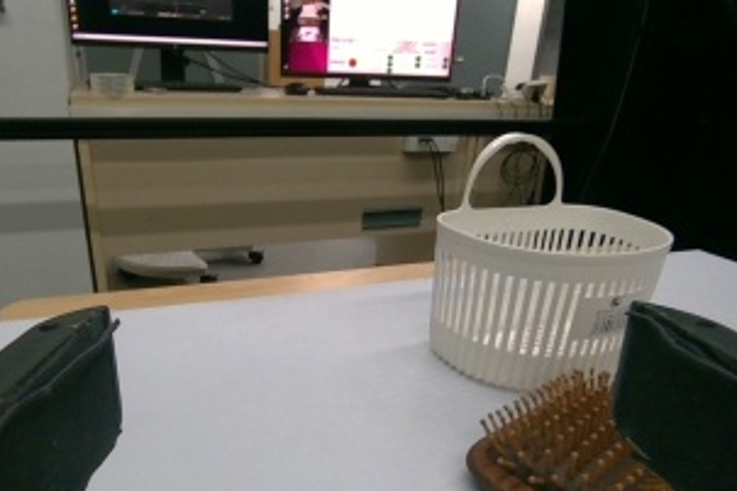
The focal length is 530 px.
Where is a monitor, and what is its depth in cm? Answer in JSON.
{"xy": [362, 42], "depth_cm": 177.8}
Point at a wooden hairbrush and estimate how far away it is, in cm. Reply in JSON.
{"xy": [552, 465], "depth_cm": 24.6}
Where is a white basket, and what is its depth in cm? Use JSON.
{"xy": [545, 267], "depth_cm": 31.3}
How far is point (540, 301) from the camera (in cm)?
32.2
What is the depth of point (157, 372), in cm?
36.5
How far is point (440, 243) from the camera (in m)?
0.362
